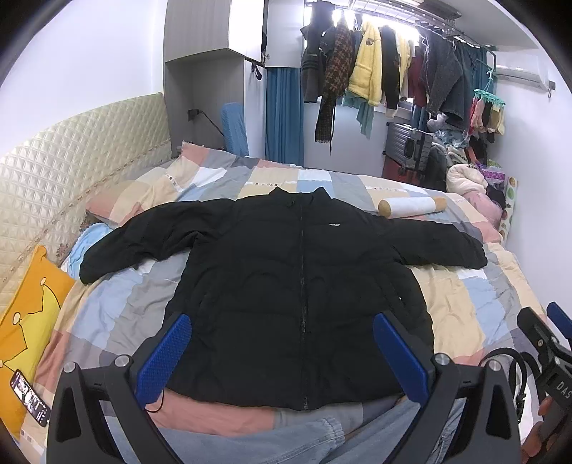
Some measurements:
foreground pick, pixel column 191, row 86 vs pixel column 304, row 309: pixel column 304, row 309
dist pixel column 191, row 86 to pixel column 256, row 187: 47 inches
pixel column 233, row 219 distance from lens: 26 inches
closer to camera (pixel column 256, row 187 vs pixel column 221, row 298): pixel column 221, row 298
